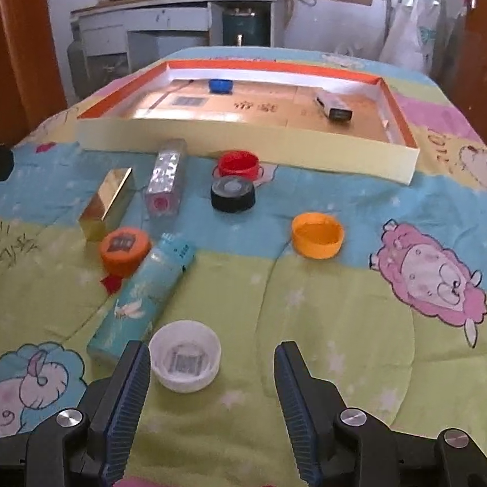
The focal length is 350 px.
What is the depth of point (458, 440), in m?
0.058
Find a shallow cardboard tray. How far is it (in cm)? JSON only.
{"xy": [244, 142], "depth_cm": 26.5}
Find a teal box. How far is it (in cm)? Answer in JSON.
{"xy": [142, 302], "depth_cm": 16.5}
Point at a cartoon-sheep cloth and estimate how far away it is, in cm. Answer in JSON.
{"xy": [421, 325], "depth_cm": 15.6}
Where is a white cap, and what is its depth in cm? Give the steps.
Position in the image: (186, 354)
Opposite edges: (182, 319), (189, 393)
Span in the image = √((189 - 182)² + (393 - 319)²) = 74 px
True span ≈ 3.3 cm
Distance from the camera = focal length · true span / span in the image = 350 · 3.3 / 74 = 15.6 cm
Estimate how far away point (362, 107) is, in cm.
36.2
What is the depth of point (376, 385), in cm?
13.6
